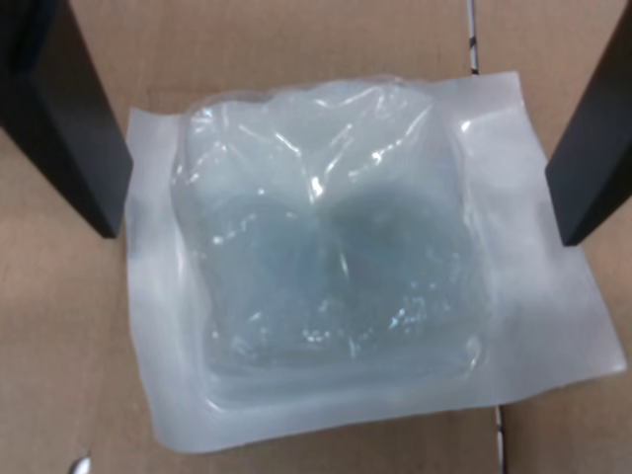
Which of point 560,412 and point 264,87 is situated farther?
point 264,87

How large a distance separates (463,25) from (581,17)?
0.101 feet

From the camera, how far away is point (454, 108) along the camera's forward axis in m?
0.140

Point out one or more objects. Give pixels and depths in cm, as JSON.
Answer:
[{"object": "packet", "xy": [337, 296], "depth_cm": 11.1}]

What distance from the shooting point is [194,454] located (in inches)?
4.36

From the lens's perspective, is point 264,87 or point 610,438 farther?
point 264,87

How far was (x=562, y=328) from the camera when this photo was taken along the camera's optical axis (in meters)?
0.121

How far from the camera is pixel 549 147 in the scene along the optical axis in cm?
14.1

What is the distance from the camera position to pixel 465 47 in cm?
15.2

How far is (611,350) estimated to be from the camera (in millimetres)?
120

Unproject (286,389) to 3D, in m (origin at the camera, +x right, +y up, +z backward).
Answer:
(-0.006, -0.028, -0.111)

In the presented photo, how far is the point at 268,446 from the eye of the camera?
0.113 metres

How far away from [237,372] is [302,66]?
77mm

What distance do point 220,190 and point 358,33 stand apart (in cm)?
6.1

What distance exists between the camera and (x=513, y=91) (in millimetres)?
143

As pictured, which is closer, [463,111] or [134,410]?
[134,410]

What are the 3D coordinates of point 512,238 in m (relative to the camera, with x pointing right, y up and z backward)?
(0.040, -0.001, -0.127)
